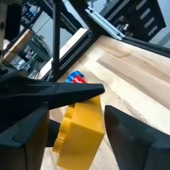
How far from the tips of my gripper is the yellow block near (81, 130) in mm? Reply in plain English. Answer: 29 mm, roughly.
